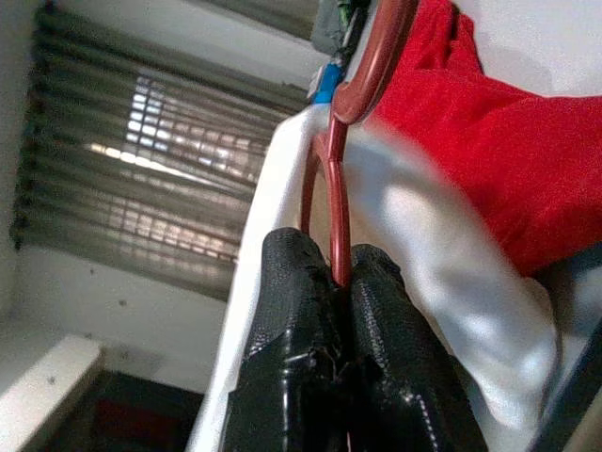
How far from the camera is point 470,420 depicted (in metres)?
0.058

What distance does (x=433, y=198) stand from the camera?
0.136 m

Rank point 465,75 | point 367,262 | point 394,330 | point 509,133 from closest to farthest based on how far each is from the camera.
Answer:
point 394,330 → point 367,262 → point 509,133 → point 465,75

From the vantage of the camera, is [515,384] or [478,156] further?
[478,156]

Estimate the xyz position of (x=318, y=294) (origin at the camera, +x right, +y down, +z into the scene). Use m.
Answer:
(0.003, 0.012, 0.067)

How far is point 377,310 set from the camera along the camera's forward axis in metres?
0.068

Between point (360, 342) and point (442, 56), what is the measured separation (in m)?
0.369

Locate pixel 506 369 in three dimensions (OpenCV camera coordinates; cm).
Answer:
(8.9, 6.4, 16.7)

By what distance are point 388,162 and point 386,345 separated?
0.081m

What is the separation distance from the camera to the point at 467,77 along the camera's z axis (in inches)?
11.25

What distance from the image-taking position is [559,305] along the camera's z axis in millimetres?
174

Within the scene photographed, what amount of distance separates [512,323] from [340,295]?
118 millimetres

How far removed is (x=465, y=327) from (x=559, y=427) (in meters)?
0.061

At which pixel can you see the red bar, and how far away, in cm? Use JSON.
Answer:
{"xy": [340, 199], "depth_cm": 9.0}

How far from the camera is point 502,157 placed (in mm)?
206

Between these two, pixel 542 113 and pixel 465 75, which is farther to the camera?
pixel 465 75

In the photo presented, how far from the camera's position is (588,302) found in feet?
0.526

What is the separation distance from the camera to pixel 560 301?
17.4 cm
